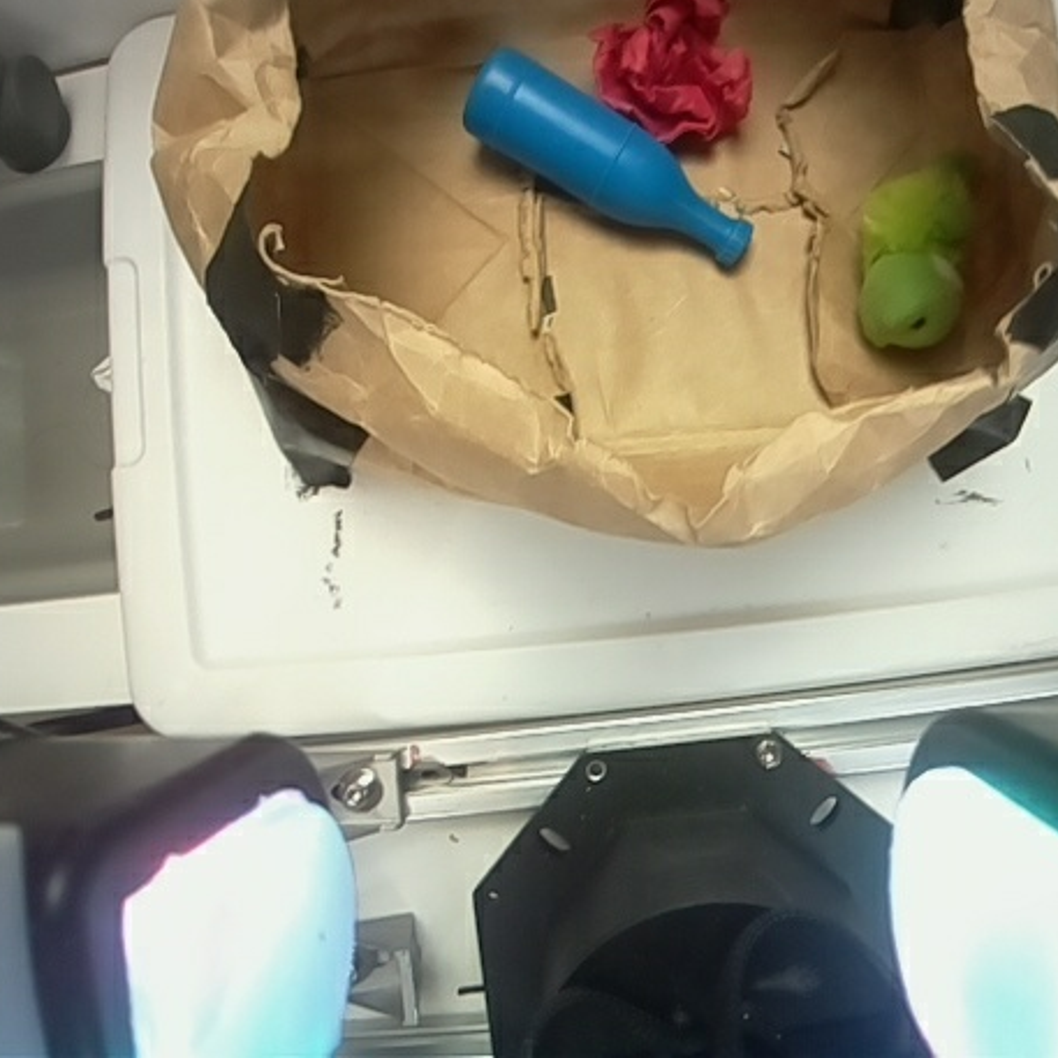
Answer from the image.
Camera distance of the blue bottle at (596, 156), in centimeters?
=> 26.6cm
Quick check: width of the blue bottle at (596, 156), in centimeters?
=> 3.2cm
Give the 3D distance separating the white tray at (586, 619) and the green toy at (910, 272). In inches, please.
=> 6.5in
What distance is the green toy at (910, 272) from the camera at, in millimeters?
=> 255mm
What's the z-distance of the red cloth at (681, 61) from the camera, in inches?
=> 10.5in
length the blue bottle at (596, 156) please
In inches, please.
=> 4.5in
